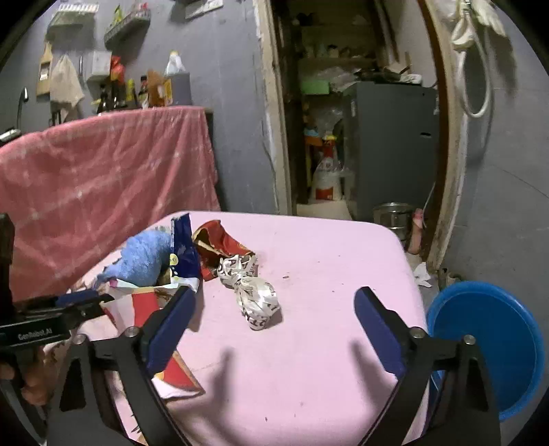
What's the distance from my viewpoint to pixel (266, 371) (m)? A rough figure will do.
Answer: 0.13
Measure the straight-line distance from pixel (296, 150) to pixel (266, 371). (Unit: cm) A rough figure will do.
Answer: 148
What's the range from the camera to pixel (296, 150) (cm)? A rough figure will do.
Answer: 144
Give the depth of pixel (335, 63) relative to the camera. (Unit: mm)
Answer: 1399
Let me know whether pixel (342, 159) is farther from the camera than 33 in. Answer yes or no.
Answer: yes
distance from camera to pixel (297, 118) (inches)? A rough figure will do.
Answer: 54
